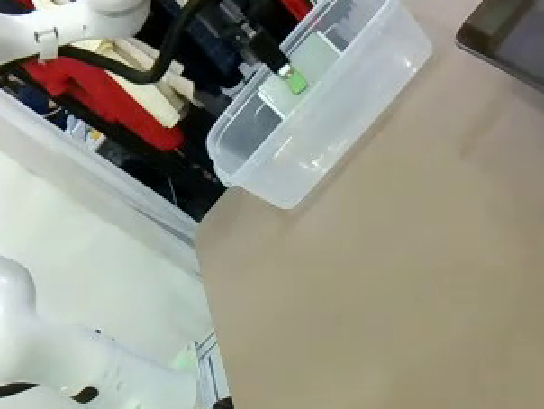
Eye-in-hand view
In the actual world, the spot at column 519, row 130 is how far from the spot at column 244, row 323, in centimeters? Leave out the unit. 40.0
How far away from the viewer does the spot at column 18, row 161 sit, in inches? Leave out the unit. 75.9
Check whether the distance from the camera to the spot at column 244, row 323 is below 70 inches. Yes.
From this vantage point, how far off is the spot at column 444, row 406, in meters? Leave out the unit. 0.478
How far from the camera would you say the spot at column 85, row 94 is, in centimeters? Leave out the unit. 212.6
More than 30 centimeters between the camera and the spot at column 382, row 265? Yes.
